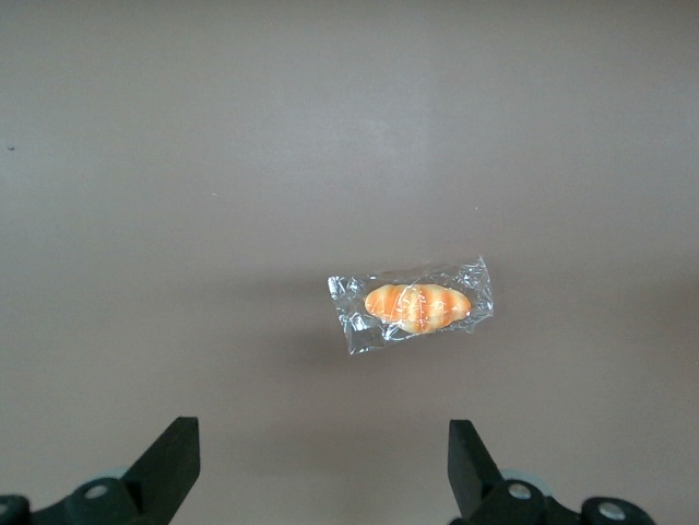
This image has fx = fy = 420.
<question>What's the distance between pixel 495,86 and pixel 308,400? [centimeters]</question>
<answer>47.5 centimeters</answer>
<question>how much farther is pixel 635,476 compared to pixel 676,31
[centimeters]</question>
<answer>9.7 centimeters</answer>
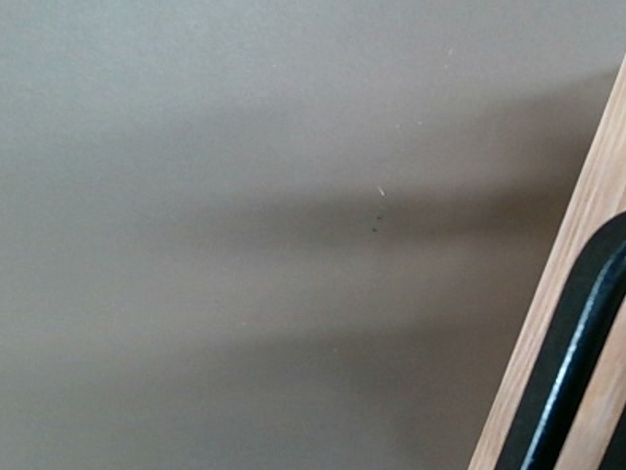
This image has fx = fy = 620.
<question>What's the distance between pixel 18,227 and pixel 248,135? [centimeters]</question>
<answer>14.0 centimeters</answer>
